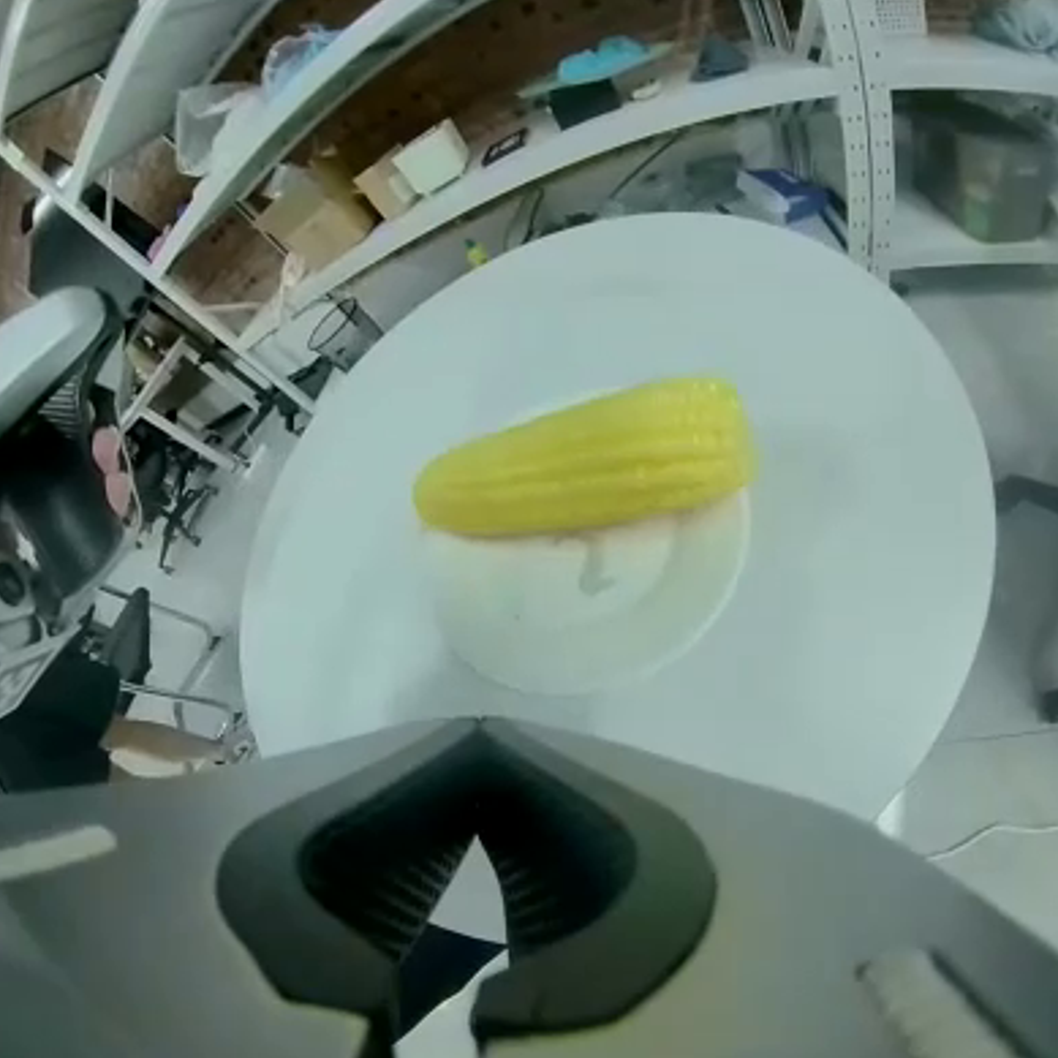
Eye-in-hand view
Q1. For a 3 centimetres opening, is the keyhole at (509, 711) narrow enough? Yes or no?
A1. no keyhole visible

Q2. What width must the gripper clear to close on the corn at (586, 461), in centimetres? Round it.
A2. 5

